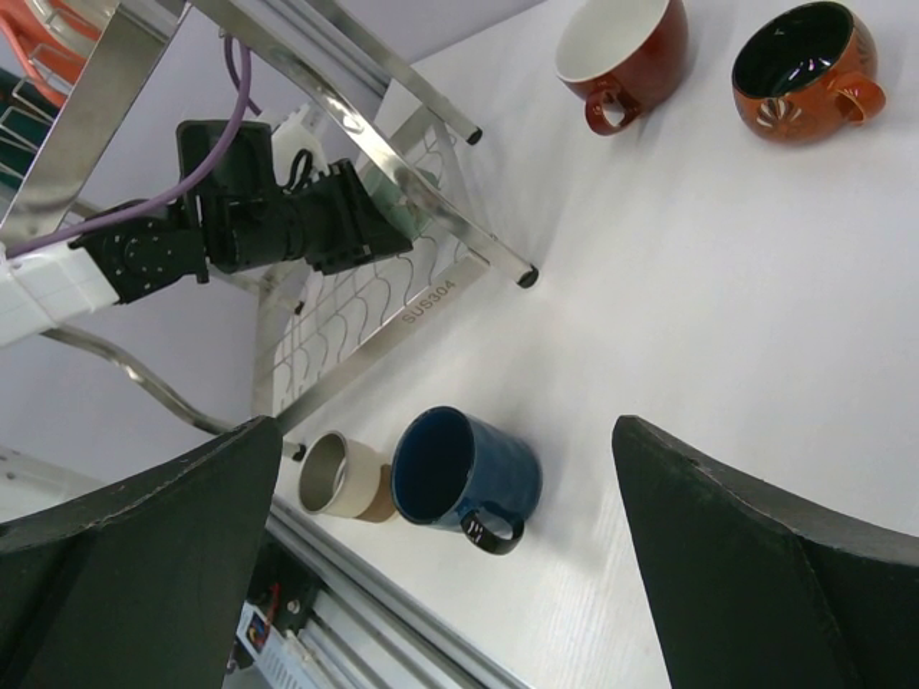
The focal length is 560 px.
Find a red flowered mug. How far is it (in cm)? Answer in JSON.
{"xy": [646, 61], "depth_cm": 44.7}
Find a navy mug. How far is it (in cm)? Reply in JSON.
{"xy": [493, 494], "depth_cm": 40.1}
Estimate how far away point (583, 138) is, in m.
0.564
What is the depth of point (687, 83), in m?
0.494
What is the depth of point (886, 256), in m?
0.331
